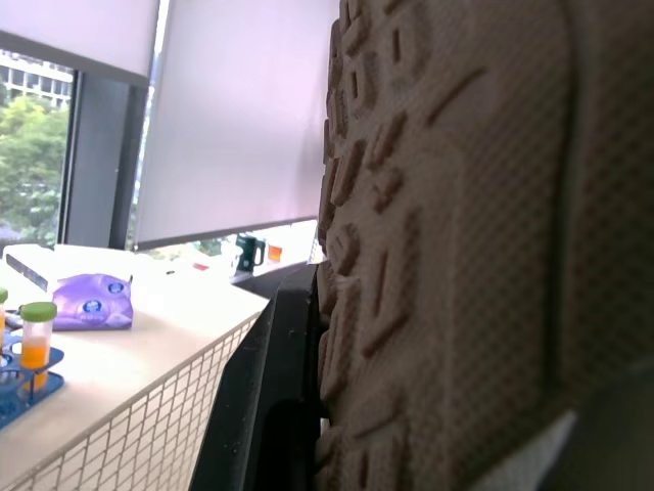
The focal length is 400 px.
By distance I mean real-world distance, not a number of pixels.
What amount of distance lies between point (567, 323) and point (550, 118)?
2.1cm

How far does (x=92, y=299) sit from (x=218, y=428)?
25.95 inches

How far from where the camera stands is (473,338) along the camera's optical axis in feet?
0.146

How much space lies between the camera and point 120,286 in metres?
0.637

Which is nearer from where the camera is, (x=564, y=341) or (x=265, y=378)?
(x=564, y=341)

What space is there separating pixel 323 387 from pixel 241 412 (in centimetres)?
1.3

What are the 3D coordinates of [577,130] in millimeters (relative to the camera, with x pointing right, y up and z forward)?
(25, 11, 40)

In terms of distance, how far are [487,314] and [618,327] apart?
0.012 meters

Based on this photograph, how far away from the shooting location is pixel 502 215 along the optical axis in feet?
0.144

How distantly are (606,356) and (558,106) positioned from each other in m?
0.025

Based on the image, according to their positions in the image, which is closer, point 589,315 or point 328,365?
point 589,315

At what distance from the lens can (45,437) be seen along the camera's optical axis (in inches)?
16.89

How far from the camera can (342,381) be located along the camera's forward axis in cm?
6.2

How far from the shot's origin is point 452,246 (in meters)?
0.048

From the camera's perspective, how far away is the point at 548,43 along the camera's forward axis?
0.042m

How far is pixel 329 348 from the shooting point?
6.5cm

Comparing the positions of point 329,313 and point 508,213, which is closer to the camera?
point 508,213

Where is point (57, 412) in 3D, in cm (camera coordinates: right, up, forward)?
(-32.1, -20.1, 46.3)

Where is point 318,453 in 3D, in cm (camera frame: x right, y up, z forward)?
(-0.2, -3.2, 6.1)

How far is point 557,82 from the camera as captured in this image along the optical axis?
0.041 m
